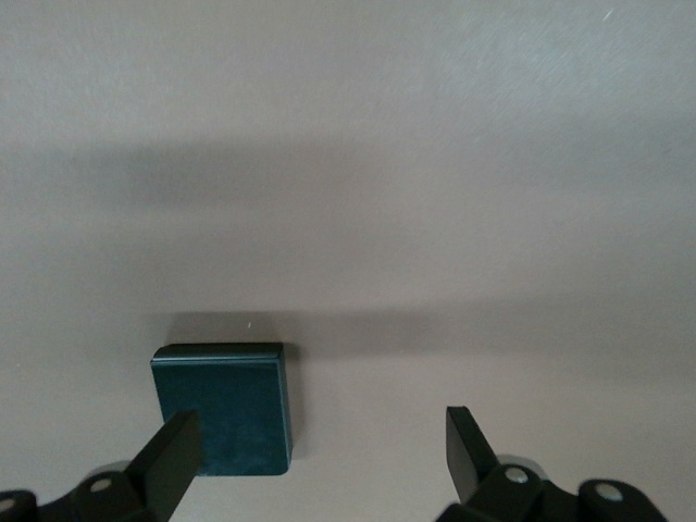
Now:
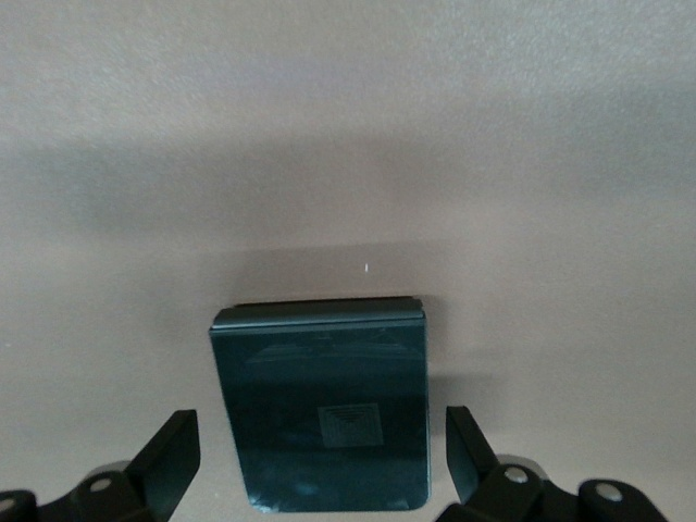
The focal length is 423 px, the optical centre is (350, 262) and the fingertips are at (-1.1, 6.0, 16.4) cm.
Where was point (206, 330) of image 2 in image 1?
[145, 362]
